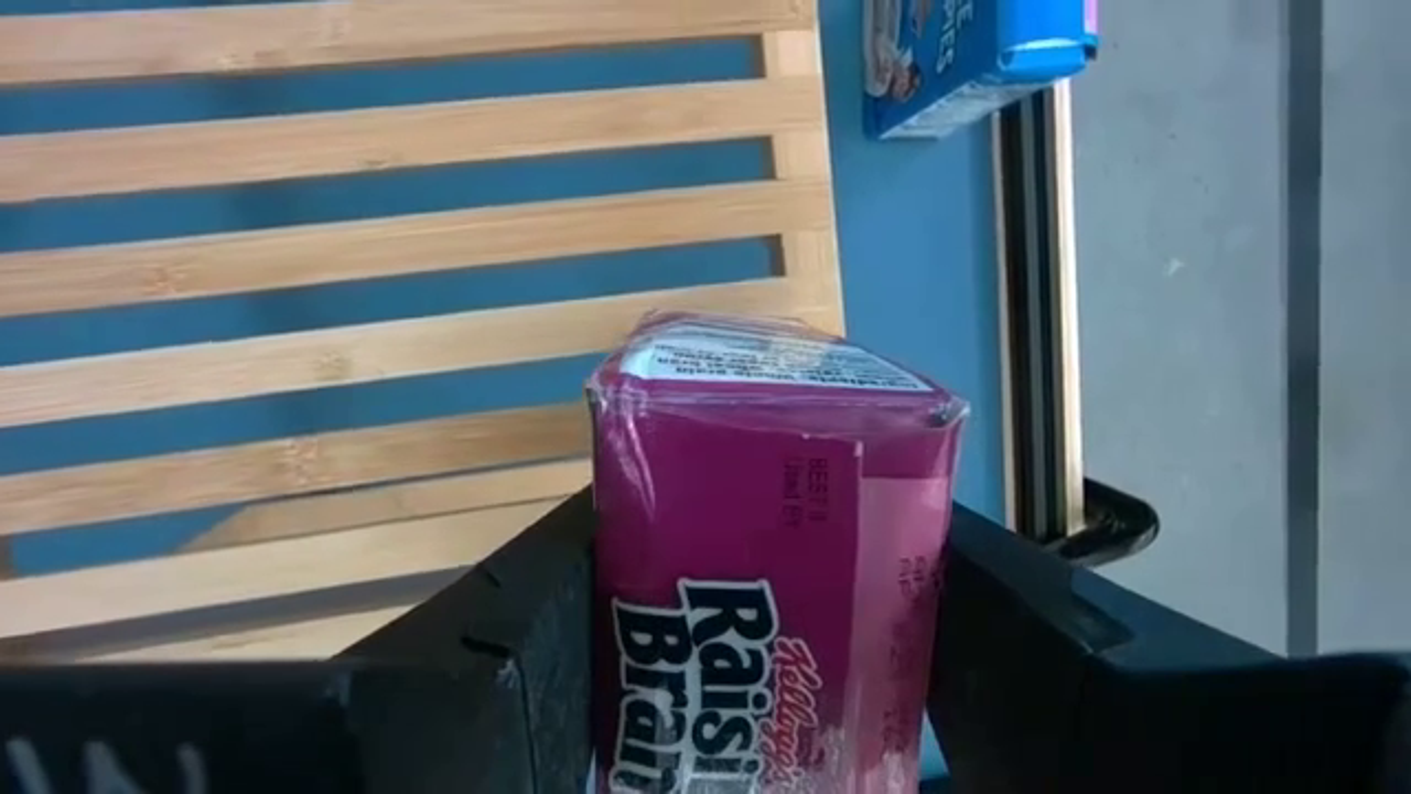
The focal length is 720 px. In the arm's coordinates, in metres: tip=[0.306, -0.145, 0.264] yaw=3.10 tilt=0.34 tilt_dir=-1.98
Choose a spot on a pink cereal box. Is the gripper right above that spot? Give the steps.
Pink cereal box: at (774, 574)
Spot straight below the gripper: (769, 514)
Gap right in the image: about -0.005 m
Gap up in the image: about 0.000 m
Image right, in the arm's axes = (cos(yaw), sin(yaw)) = (cos(3.10), sin(3.10)) = (-0.999, 0.042)
Image up, in the arm's axes = (-sin(yaw), cos(yaw)) = (-0.042, -0.999)
Move = gap right * image right + gap up * image up = -0.005 * (-0.999, 0.042) + 0.000 * (-0.042, -0.999) = (0.005, 0.000) m
New position = tip + move = (0.306, -0.145) + (0.005, 0.000) = (0.311, -0.145) m
Distance to move = sqrt(0.005^2 + 0.000^2) = 0.005 m
Lined up (within 0.02 m)? 0.005 < 0.02, so yes
